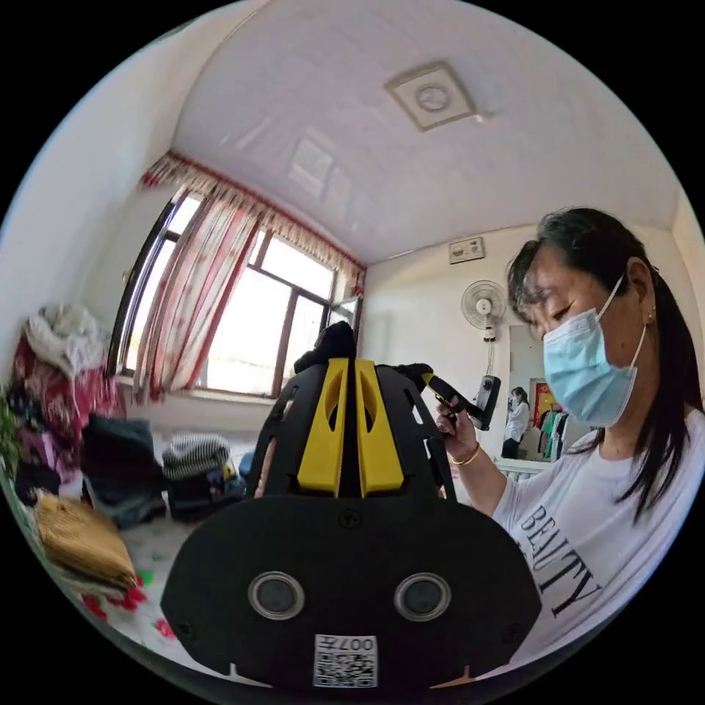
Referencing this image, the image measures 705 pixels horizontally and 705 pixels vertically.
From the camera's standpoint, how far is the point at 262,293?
273.1cm

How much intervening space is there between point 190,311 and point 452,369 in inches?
125.40

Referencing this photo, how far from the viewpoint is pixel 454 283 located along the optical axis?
2.653m

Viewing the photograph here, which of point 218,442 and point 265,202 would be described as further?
point 265,202

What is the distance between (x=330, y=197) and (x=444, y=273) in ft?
6.405

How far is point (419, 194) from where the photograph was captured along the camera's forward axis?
2.041m

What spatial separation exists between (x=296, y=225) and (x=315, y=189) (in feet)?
2.205

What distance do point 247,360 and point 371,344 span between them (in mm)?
1915

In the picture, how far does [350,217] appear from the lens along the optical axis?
8.456 feet

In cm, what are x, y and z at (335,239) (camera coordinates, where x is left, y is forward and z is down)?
(31.7, 308.8, -198.4)

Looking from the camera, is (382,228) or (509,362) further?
(382,228)

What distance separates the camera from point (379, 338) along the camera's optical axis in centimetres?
326.4

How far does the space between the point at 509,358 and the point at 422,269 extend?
6.083 feet

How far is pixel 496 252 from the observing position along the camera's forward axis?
229.5 cm

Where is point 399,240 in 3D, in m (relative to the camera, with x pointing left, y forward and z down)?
(-0.716, 2.960, -1.910)

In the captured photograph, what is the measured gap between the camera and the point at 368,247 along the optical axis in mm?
3206

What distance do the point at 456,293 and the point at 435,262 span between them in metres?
0.664

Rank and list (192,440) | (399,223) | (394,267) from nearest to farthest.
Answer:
(192,440) → (399,223) → (394,267)

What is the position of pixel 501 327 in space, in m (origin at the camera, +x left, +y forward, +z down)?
(-1.842, 2.189, -0.409)

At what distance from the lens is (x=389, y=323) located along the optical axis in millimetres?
3203

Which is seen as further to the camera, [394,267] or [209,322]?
[394,267]

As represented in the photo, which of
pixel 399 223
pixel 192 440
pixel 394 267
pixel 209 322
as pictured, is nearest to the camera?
pixel 192 440

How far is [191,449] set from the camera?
2.576ft
